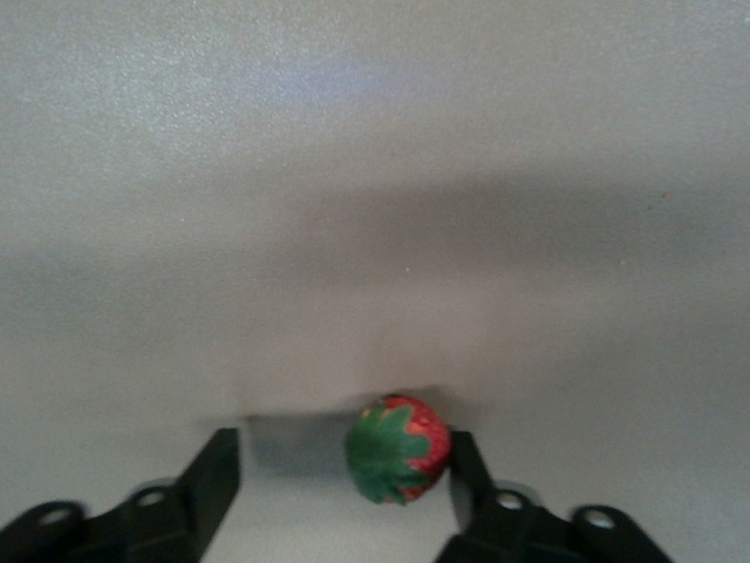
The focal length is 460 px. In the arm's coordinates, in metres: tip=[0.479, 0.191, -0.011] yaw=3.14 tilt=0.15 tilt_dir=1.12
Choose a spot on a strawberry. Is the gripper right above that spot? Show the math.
Strawberry: pixel (396, 446)
Spot straight below the gripper: (348, 448)
Error right in the picture ~ 0.018 m
Error up in the picture ~ 0.019 m
Picture right, in the arm's axes = (cos(yaw), sin(yaw)) = (cos(3.14), sin(3.14)) = (-1.000, 0.002)
Picture up, in the arm's axes = (-sin(yaw), cos(yaw)) = (-0.002, -1.000)
Move = error right * picture right + error up * picture up = 0.018 * (-1.000, 0.002) + 0.019 * (-0.002, -1.000) = (-0.018, -0.019) m
New position = tip + move = (0.479, 0.191) + (-0.018, -0.019) = (0.461, 0.172) m
Distance to move = sqrt((-0.018)**2 + (-0.019)**2) = 0.026 m
Lined up (within 0.02 m)? 0.026 >= 0.02, so no
